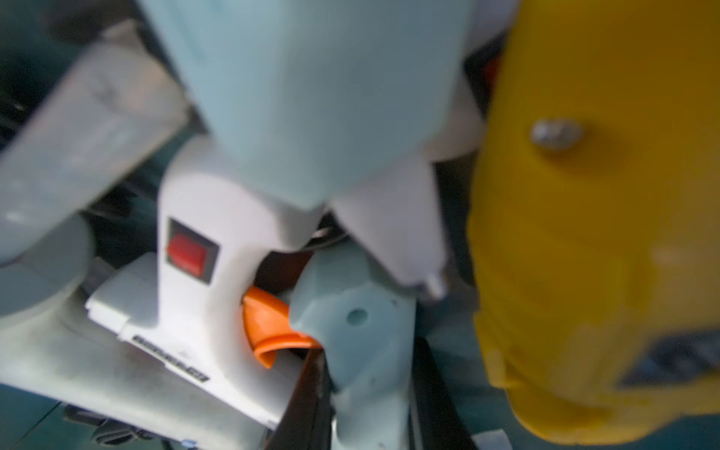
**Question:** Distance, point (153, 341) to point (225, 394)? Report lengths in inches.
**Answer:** I get 1.2in.

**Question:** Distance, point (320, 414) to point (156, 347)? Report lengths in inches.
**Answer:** I get 2.2in.

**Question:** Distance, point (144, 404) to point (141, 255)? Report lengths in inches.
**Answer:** I get 2.2in.

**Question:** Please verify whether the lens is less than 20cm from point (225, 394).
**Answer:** yep

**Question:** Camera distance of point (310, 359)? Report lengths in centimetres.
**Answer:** 8.5cm from the camera.

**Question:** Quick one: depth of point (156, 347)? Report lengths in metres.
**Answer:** 0.081m.

